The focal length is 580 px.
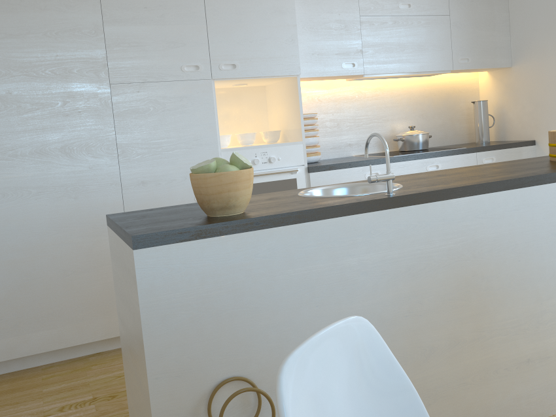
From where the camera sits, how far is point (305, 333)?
184 cm

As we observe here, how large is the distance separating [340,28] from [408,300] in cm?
257

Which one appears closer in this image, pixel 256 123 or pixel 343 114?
pixel 256 123

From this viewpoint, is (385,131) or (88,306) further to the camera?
(385,131)

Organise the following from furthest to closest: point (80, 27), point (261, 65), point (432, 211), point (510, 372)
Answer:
point (261, 65)
point (80, 27)
point (510, 372)
point (432, 211)

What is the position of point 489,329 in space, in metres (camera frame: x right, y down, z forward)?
(0.77, 0.44, 2.14)

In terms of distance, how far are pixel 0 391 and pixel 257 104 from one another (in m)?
2.44

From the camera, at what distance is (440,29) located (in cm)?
434

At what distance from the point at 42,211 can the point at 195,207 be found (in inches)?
56.9

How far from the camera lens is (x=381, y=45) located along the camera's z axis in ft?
13.6

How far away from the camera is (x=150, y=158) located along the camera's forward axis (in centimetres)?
338

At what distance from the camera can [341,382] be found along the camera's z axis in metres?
0.89

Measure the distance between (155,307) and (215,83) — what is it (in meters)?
2.31

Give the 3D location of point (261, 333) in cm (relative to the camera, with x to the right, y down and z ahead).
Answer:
(-5, 38, 178)

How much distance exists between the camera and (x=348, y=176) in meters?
3.91

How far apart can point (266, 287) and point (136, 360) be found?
0.48m

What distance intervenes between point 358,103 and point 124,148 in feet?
6.63

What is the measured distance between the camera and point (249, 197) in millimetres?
1842

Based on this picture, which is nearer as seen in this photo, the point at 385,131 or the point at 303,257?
the point at 303,257

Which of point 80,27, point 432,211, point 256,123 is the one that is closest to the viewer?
point 432,211

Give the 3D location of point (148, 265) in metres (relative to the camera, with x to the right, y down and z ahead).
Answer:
(-0.36, 0.16, 1.63)

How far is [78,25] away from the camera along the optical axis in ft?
10.4

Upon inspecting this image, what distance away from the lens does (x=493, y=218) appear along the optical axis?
6.89 ft
